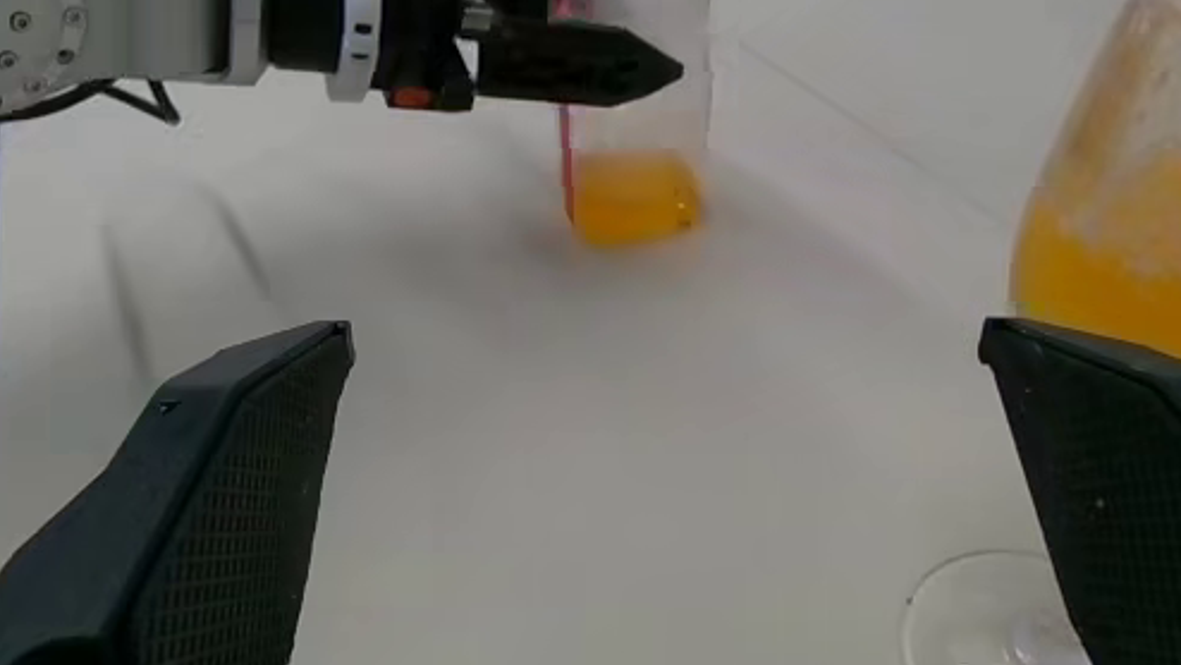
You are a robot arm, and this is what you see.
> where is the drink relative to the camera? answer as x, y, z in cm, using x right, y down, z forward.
(2.1, -2.8, 38.9)
